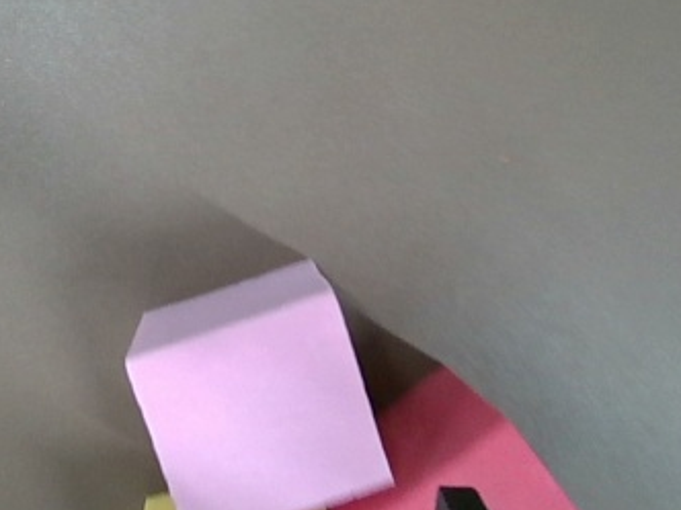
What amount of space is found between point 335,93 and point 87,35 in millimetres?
86

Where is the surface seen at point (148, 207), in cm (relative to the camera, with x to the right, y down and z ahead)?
(-6.6, -1.6, 26.9)

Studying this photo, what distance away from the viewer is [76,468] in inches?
10.94

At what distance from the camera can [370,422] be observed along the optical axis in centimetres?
23.1

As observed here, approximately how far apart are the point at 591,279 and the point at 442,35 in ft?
0.340

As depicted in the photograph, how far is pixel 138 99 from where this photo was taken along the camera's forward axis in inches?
10.33

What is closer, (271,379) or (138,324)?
(271,379)

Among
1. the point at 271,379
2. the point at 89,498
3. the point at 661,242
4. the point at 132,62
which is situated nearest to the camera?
the point at 271,379

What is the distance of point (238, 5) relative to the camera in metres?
0.264

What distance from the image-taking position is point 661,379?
12.24 inches

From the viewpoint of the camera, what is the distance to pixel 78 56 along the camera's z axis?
0.257m

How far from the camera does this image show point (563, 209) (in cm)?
29.4

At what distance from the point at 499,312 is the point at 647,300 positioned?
56 mm

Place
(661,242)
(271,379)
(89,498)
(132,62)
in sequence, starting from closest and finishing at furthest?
(271,379)
(132,62)
(89,498)
(661,242)

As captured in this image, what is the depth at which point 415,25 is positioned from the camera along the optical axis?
0.903 feet

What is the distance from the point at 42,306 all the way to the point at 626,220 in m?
0.210

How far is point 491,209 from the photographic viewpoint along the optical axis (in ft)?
0.951

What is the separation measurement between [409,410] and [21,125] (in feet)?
0.543

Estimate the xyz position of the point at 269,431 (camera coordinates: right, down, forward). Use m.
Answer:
(-0.021, 0.050, 0.227)

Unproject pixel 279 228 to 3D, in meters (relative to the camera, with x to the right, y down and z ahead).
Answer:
(-0.022, -0.009, 0.278)

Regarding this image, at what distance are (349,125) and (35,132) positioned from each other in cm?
10.7

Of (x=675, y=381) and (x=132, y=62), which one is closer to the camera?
(x=132, y=62)

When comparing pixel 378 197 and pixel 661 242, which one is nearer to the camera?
pixel 378 197
